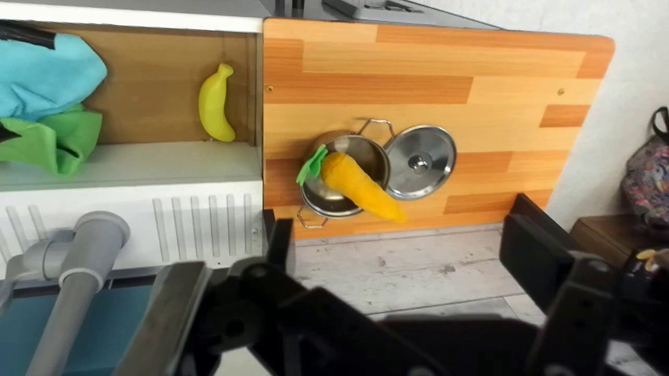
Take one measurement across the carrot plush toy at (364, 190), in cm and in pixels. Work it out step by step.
Real span ~ 3.3 cm
Edge pixels: (355, 204), (372, 179)
Span in pixels = sqrt((372 - 355)**2 + (204 - 179)**2) = 30 px
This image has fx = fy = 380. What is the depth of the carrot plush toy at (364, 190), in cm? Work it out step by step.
Distance = focal length * real span / span in pixels = 380 * 3.3 / 30 = 41.8 cm
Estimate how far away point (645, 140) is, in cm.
124.5
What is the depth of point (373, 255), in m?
0.446
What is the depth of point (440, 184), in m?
0.466
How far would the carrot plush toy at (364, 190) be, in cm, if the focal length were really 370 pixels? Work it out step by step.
Distance = focal length * real span / span in pixels = 370 * 3.3 / 30 = 40.7 cm
